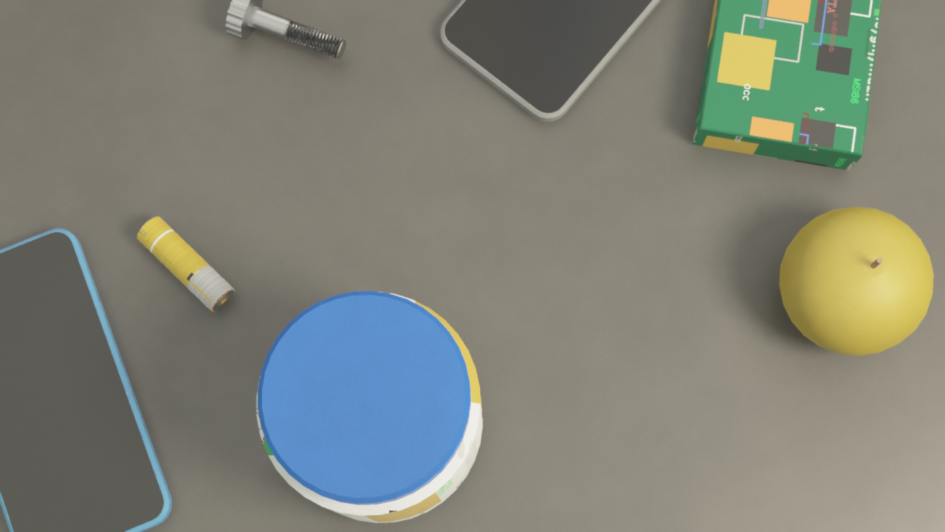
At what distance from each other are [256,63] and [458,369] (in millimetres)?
214

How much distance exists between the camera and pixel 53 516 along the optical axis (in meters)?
0.607

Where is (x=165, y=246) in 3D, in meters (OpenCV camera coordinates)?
(-0.140, -0.009, 0.627)

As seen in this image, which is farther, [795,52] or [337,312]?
[795,52]

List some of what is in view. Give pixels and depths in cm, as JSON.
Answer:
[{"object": "jar", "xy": [370, 406], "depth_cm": 52.6}, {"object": "battery", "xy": [185, 264], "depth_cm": 62.5}]

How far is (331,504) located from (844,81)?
11.78 inches

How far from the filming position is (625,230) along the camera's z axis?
0.639 metres

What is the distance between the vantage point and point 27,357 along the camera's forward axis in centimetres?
62.3

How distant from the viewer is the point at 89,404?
0.618 meters

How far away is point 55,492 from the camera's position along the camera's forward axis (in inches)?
23.99

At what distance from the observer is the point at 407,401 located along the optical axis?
1.727 ft

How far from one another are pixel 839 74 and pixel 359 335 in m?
0.258

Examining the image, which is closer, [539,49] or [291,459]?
[291,459]

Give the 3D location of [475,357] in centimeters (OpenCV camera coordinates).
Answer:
(0.2, 4.1, 62.7)

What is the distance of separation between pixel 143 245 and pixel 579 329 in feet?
0.675

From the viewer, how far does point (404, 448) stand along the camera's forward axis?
0.523m

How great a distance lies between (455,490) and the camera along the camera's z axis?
60.5 centimetres

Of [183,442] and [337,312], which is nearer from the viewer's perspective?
[337,312]
